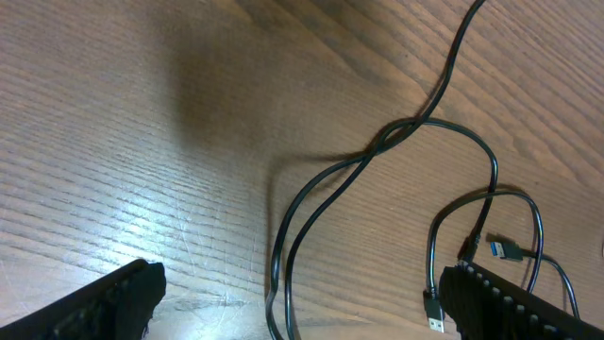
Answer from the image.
depth from camera for the surface at 484,180
Answer in centimetres. A rough figure will do. about 27 cm
How far back from the lens is the surface at 327,227, in centimetres? A rough figure will do. about 23 cm
Checking: how far is the surface at 306,142 from the surface at 327,227, in centimetres? A rough figure will do. about 7 cm
